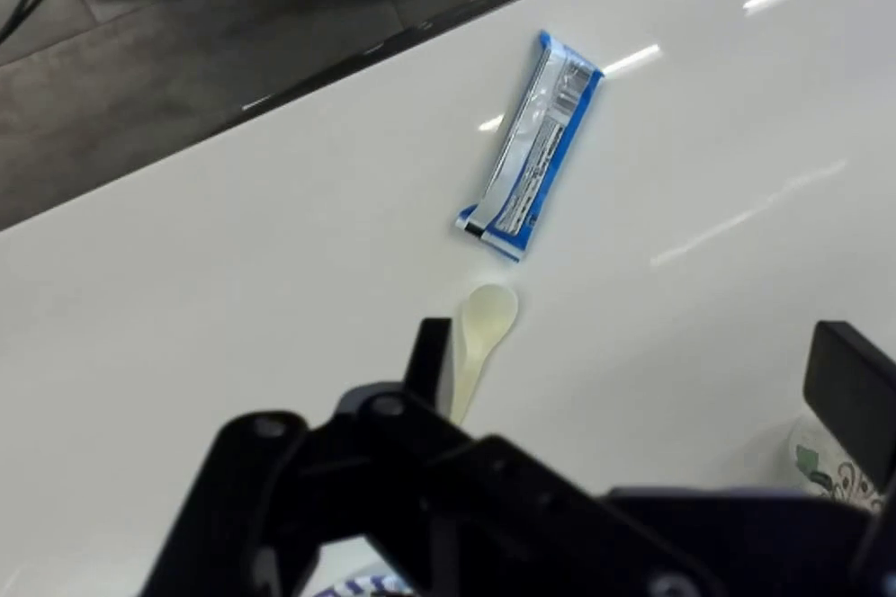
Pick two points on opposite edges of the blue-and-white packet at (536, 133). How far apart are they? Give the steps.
Real size ~ 13.1 cm
Edges: (487, 243), (574, 51)
Apparent size = sqrt((574 - 487)**2 + (243 - 51)**2) = 211 px
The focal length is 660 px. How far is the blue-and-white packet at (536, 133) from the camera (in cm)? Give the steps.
Distance = focal length * real size / apparent size = 660 * 13.1 / 211 = 41.0 cm
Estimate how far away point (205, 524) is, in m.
0.087
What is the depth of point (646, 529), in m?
0.084
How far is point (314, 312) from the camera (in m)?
0.420
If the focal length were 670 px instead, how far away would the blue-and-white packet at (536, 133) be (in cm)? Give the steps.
Distance = focal length * real size / apparent size = 670 * 13.1 / 211 = 41.6 cm
